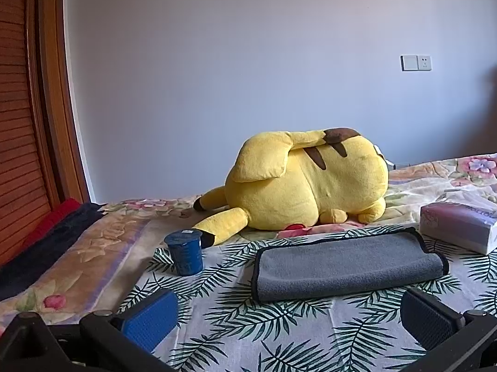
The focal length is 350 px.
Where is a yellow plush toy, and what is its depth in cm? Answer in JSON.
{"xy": [301, 186], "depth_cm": 79.4}
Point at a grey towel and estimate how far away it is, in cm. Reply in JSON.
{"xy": [347, 263], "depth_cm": 56.4}
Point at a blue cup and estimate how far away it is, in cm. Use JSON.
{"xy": [184, 252], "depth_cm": 58.0}
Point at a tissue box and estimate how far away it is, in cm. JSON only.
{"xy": [464, 226], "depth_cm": 57.1}
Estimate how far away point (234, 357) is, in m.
0.381
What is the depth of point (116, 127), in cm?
176.5
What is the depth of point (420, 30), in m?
1.633
